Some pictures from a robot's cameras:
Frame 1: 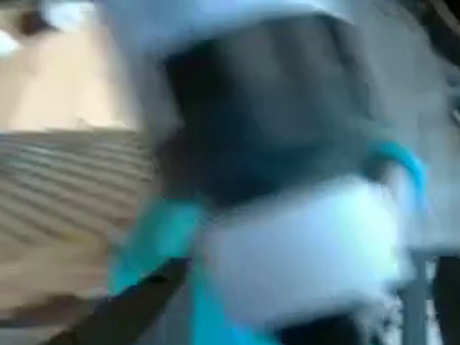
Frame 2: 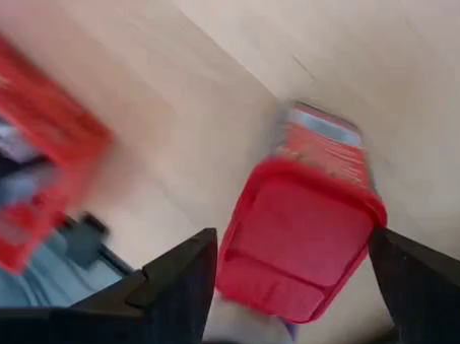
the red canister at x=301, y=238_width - 45 mm
